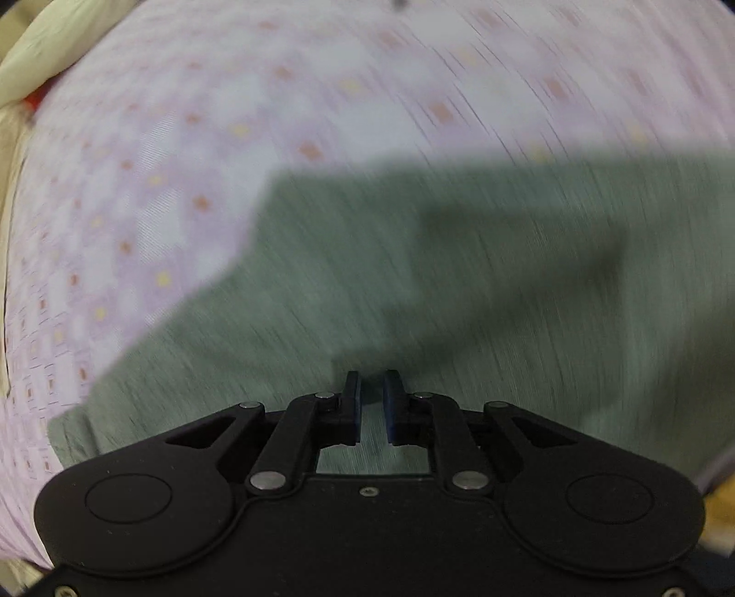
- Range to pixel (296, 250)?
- about 15.4 cm
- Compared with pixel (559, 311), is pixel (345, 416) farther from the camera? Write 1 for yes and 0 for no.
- 0
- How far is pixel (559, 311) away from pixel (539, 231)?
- about 3.6 cm
